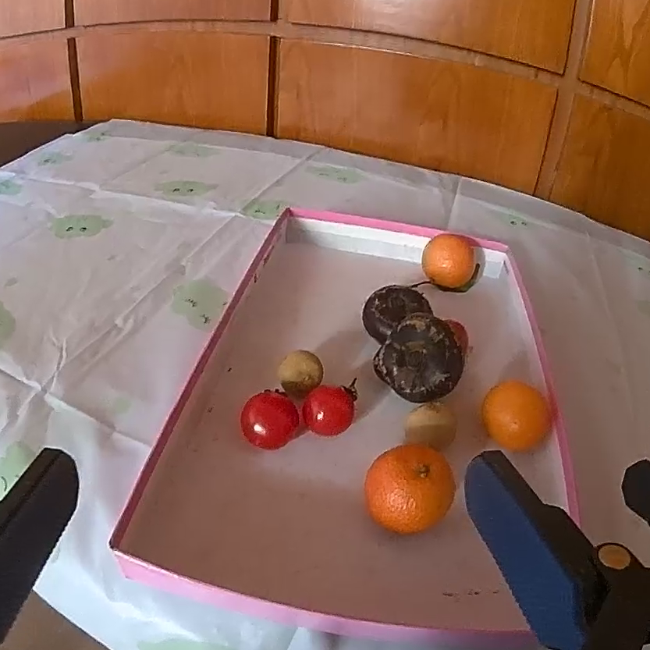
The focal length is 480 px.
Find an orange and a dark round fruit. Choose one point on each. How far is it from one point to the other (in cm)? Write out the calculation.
Orange: at (411, 484), depth ≈ 17.7 cm
Dark round fruit: at (420, 361), depth ≈ 24.3 cm
Offset across the image ≈ 4.8 cm
Depth offset = 24.3 - 17.7 = 6.6 cm
Total distance = √(offset across the image² + depth offset²) = √(4.8² + 6.6²) = 8.2 cm
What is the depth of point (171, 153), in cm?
56.9
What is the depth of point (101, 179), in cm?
50.6
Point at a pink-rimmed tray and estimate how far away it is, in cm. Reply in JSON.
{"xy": [229, 523], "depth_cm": 19.6}
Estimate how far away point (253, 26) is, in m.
0.566
